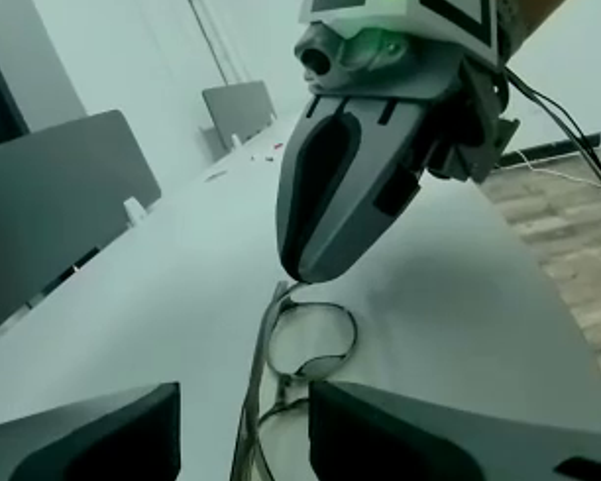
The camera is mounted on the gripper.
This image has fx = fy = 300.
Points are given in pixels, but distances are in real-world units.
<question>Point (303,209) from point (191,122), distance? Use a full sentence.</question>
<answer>Point (191,122) lies at a distance from point (303,209) of about 1113 millimeters.</answer>
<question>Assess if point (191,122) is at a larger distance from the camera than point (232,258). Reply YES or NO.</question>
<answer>YES</answer>
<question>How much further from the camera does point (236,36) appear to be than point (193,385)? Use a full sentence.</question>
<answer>The difference in camera distance, point (236,36) minus point (193,385), is 1377 millimeters.</answer>
